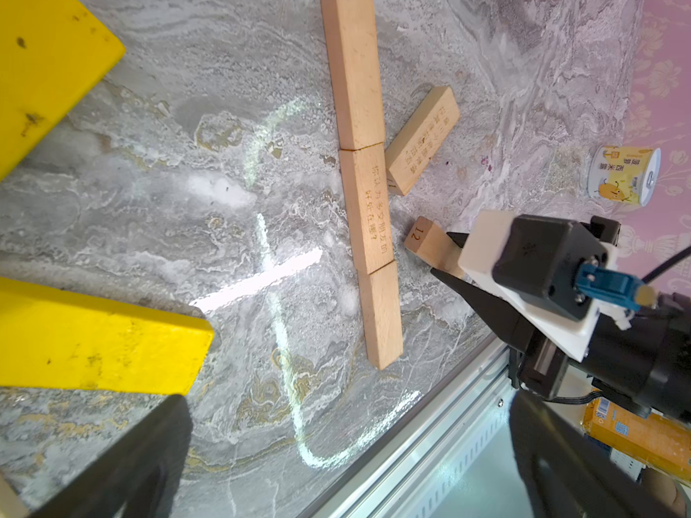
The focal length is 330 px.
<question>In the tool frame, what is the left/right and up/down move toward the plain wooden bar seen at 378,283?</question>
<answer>right by 1.9cm and down by 4.6cm</answer>
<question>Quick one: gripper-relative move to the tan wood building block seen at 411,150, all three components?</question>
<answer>right by 4.0cm, up by 2.9cm and forward by 14.9cm</answer>
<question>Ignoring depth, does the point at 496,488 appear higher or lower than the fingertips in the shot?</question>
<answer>lower</answer>
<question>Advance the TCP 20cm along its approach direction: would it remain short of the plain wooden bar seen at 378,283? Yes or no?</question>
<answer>no</answer>
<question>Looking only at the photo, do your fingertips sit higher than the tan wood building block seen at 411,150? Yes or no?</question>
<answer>no</answer>
